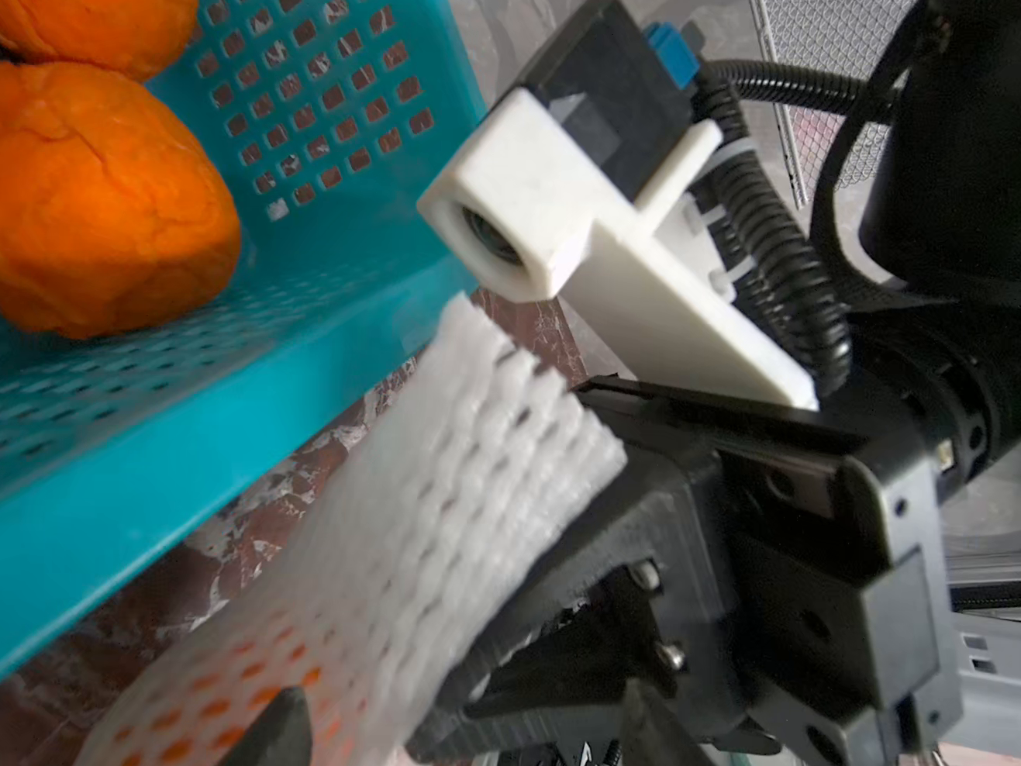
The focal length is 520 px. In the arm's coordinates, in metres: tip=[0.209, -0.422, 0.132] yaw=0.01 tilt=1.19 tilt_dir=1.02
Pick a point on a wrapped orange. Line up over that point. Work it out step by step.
Wrapped orange: pixel (205, 726)
Going straight down, the gripper lands at: (402, 709)
Gap right in the picture ≈ -0.020 m
Gap up in the picture ≈ -0.003 m
Picture right, in the arm's axes = (cos(yaw), sin(yaw)) = (cos(0.01), sin(0.01)) = (1.000, 0.010)
Picture up, in the arm's axes = (-sin(yaw), cos(yaw)) = (-0.010, 1.000)
Move = gap right × picture right + gap up × picture up = -0.020 × (1.000, 0.010) + (-0.003) × (-0.010, 1.000) = (-0.020, -0.003) m
Target = tip + move = (0.209, -0.422) + (-0.020, -0.003) = (0.189, -0.425) m
Distance to move = √((-0.020)² + (-0.003)²) = 0.02022 m
Already lined up (within 0.02 m)? 0.02022 ≥ 0.02, so no
